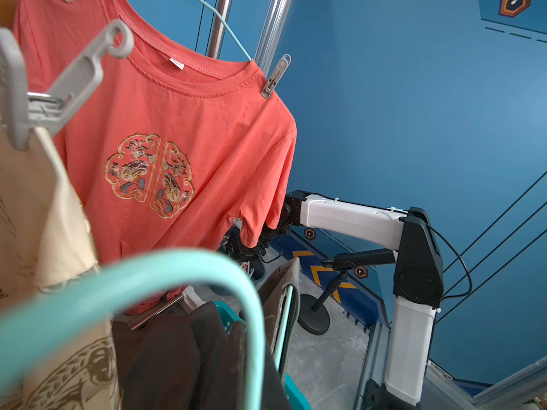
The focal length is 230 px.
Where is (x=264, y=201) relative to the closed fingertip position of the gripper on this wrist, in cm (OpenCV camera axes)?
(-0.8, -5.4, 30.5)

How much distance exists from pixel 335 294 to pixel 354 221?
0.503 m

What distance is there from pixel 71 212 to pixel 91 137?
0.303 metres

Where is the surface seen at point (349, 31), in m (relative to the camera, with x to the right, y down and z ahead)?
(0.203, -0.442, 0.643)

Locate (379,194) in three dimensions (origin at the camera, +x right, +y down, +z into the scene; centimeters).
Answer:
(30.2, -2.8, 70.7)

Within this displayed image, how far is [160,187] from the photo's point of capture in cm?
38.8

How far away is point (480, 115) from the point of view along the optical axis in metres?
0.563

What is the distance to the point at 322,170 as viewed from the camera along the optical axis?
0.777 metres

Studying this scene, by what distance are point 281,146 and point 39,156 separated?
0.299m

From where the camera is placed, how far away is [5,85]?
0.076m

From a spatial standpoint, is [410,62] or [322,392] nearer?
[322,392]

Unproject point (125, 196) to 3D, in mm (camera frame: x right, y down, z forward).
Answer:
(-264, -14, 381)

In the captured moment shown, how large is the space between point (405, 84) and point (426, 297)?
48.4cm

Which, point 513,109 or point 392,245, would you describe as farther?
point 513,109

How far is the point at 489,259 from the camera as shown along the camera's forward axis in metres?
0.617

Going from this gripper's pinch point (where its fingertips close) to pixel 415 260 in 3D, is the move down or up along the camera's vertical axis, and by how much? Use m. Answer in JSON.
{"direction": "down", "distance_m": 0.033}

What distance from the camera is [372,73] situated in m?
0.644

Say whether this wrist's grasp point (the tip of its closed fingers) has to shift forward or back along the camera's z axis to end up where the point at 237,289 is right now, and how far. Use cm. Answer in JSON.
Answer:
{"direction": "back", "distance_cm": 2.1}

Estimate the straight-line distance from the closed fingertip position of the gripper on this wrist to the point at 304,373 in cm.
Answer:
57.0

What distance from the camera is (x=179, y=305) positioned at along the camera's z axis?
538 mm

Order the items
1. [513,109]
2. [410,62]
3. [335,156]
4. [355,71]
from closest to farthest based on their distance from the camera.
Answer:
[513,109] < [410,62] < [355,71] < [335,156]

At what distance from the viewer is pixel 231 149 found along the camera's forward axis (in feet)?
1.200

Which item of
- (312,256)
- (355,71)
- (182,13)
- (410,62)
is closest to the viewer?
(182,13)

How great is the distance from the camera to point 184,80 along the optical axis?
1.025 ft

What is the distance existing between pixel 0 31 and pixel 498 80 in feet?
2.488

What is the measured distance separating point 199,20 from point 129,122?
37.2 centimetres

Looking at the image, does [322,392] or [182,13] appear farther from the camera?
[322,392]
